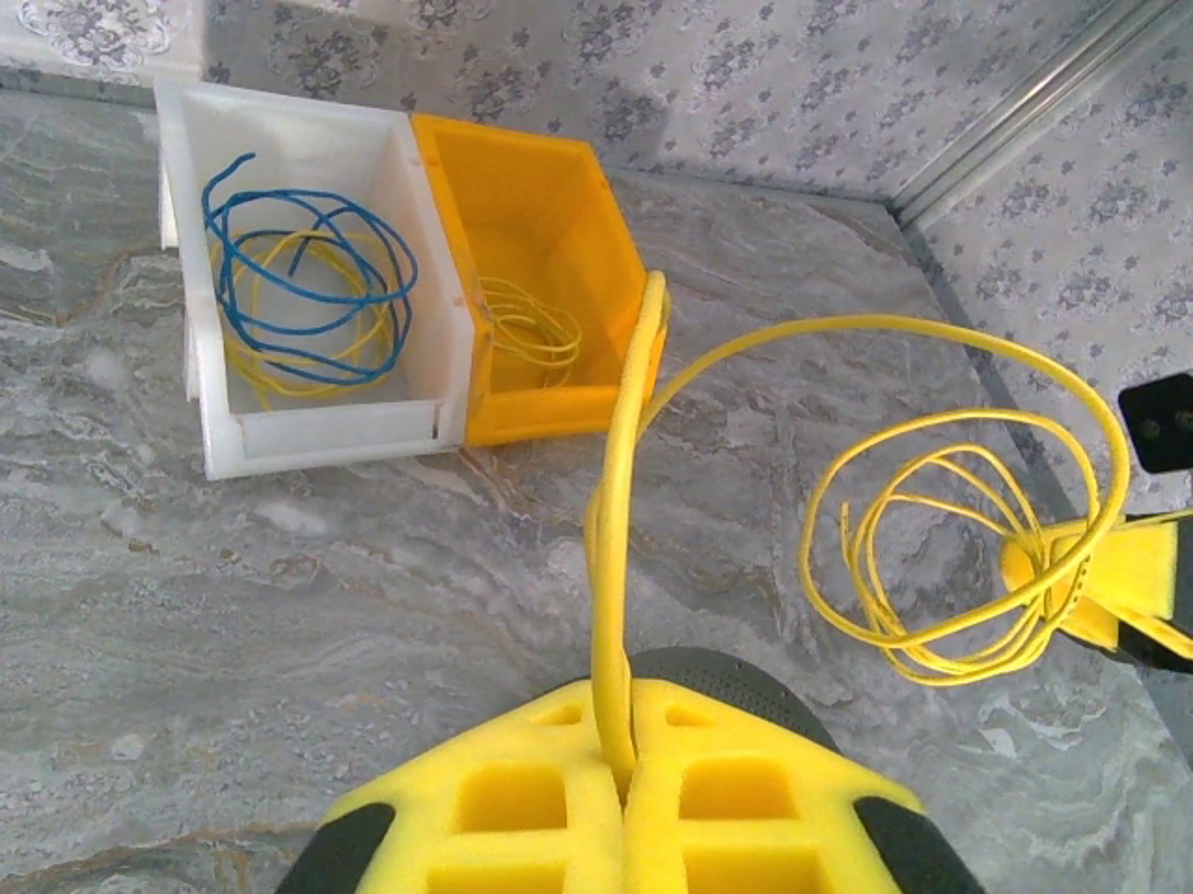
Input: Width of the white plastic bin please. I need it in inches. Digits only.
Output: 5
Input: In the real world, how long is the white plastic bin, in inches? Digits only.
Output: 7
Input: How far off is the white plastic bin from whoever took this picture, in inches? Digits only.
Output: 16
